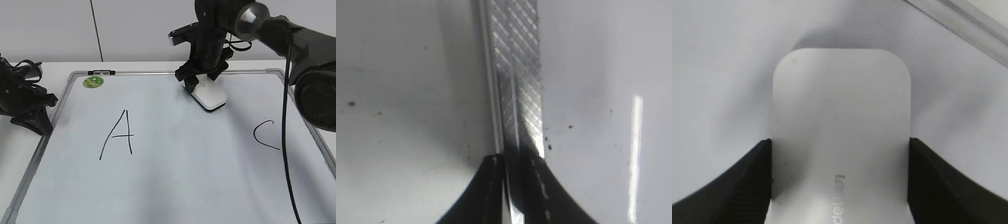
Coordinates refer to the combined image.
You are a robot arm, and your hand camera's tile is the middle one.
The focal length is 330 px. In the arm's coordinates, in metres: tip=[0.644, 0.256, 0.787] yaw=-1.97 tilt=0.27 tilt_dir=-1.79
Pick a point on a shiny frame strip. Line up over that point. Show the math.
Shiny frame strip: pixel (515, 45)
Going straight down, the gripper lands at: (509, 190)
Gap right in the image ≈ 0.001 m
Gap up in the image ≈ 0.055 m
Image right, in the arm's axes = (cos(yaw), sin(yaw)) = (cos(-1.97), sin(-1.97)) = (-0.389, -0.921)
Image up, in the arm's axes = (-sin(yaw), cos(yaw)) = (0.921, -0.389)
Move = gap right · image right + gap up · image up = 0.001 · (-0.389, -0.921) + 0.055 · (0.921, -0.389) = (0.050, -0.022) m
Target = tip + move = (0.644, 0.256) + (0.050, -0.022) = (0.694, 0.234) m
Length of the move = √(0.050² + (-0.022)²) = 0.055 m
Lined up already (within 0.02 m)? 0.055 ≥ 0.02, so no
